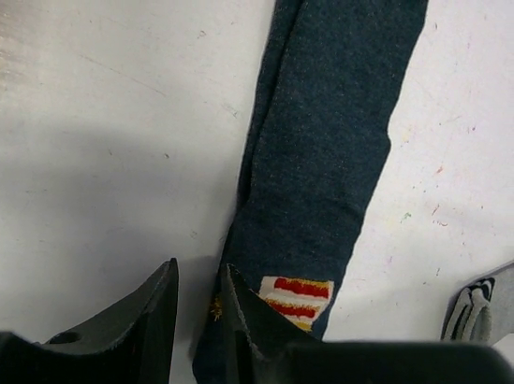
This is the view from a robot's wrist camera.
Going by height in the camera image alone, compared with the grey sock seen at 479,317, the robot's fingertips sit higher.
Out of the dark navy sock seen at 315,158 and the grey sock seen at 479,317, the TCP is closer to the dark navy sock.
